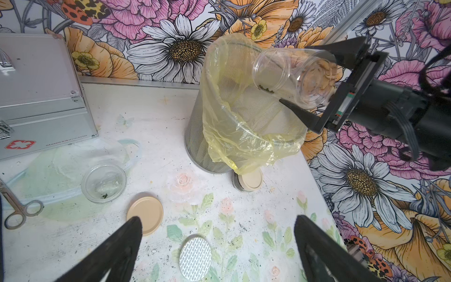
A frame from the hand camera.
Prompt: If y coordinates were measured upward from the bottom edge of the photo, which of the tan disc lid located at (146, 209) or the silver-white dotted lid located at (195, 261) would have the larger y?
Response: the tan disc lid

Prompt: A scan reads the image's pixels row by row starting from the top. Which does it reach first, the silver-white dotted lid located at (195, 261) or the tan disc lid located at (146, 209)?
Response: the tan disc lid

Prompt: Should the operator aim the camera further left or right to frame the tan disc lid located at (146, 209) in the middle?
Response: left

